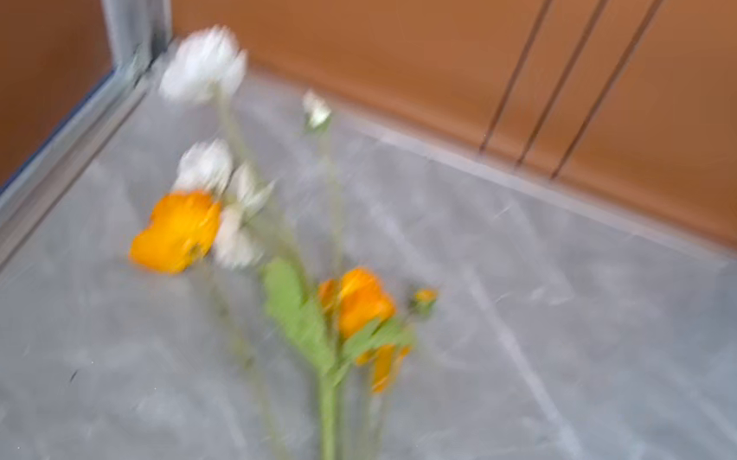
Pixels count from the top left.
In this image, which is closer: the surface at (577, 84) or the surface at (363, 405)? the surface at (363, 405)
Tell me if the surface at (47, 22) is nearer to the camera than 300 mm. no
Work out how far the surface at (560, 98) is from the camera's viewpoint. 506 mm
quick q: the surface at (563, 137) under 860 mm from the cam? yes
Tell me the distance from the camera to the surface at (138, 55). 548 mm
